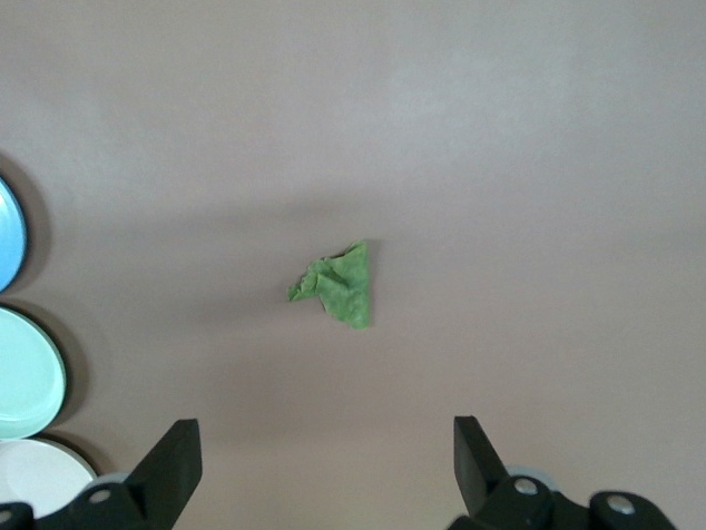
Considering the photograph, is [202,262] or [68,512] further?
[202,262]

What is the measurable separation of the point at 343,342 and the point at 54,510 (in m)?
0.50

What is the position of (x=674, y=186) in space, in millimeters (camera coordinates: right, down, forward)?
(372, -91, 491)

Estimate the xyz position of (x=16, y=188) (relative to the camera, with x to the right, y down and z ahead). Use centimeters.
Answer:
(-41.3, -9.4, 52.8)

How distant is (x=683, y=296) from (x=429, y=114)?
385mm

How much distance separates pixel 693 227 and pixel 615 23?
25.1 centimetres

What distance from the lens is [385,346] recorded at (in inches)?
21.92

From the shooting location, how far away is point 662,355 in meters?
0.54

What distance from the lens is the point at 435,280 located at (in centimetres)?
53.2

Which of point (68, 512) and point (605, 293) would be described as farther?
point (605, 293)

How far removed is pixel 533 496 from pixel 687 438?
0.65 metres

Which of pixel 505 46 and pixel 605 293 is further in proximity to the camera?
pixel 605 293

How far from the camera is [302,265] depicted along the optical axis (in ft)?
1.76

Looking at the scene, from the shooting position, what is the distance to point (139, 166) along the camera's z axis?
515mm

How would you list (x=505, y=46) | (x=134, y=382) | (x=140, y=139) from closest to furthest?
(x=505, y=46) → (x=140, y=139) → (x=134, y=382)

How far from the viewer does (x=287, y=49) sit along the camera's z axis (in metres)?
0.48

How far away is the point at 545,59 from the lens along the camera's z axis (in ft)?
1.53

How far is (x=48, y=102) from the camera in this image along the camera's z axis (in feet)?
1.65

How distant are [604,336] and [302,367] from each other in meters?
0.39

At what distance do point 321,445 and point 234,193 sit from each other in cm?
36.1

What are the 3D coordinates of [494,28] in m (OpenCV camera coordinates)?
(0.153, -0.255, 0.460)

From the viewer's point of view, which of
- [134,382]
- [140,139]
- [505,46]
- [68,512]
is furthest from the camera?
[134,382]

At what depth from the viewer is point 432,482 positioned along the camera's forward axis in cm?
60.4
